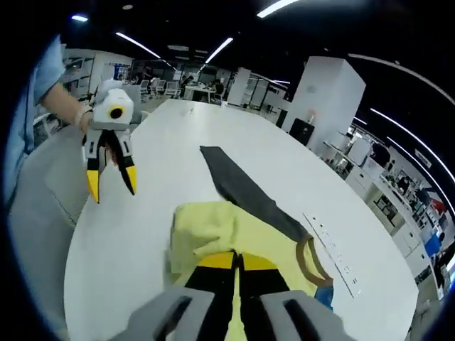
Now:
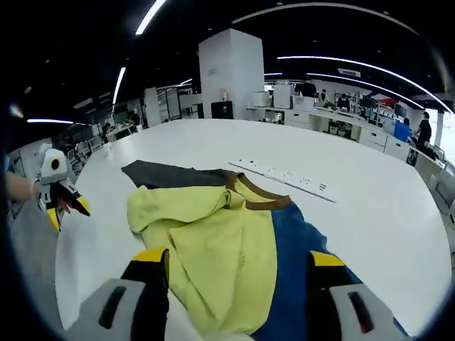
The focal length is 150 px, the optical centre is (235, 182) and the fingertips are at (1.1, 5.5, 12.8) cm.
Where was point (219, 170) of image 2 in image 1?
[297, 222]
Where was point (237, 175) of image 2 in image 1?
[309, 238]
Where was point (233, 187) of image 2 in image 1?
[302, 249]
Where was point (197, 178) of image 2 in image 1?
[276, 219]
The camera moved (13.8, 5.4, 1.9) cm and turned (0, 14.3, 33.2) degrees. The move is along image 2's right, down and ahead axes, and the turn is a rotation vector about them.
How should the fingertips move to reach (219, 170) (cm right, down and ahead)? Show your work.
Same point in image 1: (297, 222)
Lens distortion: too large to triangulate
Estimated depth ≈ 35.7 cm
Right of the camera ≈ -3.9 cm
Down from the camera ≈ -3.0 cm
Offset = (right, down, depth) - fingertips = (-3.9, -3.0, 35.7) - (1.1, 5.5, 12.8) = (-5.0, -8.5, 22.9) cm
If I closed now, would that point be between the fingertips? no
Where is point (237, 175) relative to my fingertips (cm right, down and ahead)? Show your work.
Same point in image 1: (309, 238)
Lens distortion: too large to triangulate
Estimated depth ≈ 33.2 cm
Right of the camera ≈ 0.3 cm
Down from the camera ≈ -1.5 cm
Offset = (right, down, depth) - fingertips = (0.3, -1.5, 33.2) - (1.1, 5.5, 12.8) = (-0.8, -7.0, 20.4) cm
If I closed now, would that point be between the fingertips? no
